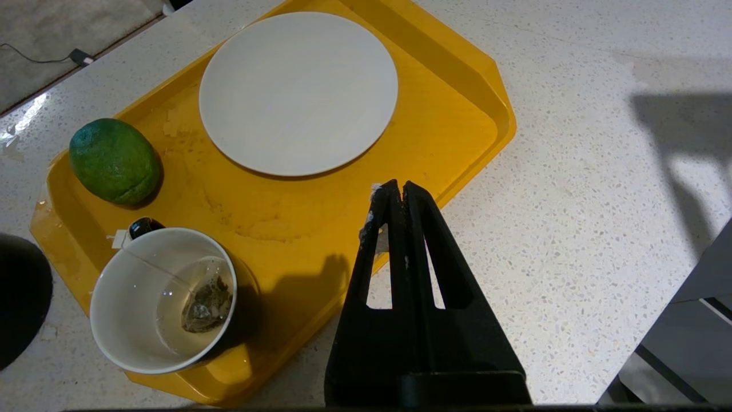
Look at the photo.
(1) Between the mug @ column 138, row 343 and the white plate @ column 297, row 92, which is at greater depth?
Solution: white plate
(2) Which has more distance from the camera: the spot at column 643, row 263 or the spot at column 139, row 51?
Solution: spot at column 139, row 51
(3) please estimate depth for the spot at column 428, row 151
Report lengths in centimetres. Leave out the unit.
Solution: 38.0
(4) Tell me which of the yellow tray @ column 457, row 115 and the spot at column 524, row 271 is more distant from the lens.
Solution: yellow tray @ column 457, row 115
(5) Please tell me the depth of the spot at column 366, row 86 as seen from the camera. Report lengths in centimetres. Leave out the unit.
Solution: 39.4
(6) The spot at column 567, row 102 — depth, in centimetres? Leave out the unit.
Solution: 40.3
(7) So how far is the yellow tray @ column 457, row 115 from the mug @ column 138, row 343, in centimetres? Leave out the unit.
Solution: 34.7
